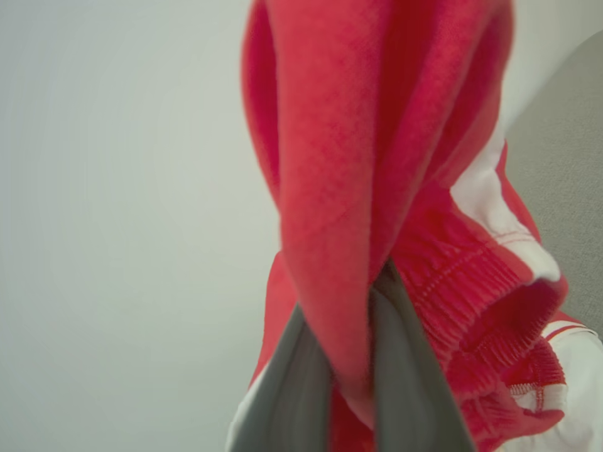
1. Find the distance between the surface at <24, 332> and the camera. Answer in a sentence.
I'd estimate 42.1 cm.
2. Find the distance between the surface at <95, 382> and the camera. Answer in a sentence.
I'd estimate 47.8 cm.
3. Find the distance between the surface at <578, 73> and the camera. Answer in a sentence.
I'd estimate 42.6 cm.
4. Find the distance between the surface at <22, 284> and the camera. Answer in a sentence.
I'd estimate 40.3 cm.
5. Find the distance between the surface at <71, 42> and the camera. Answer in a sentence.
I'd estimate 34.1 cm.
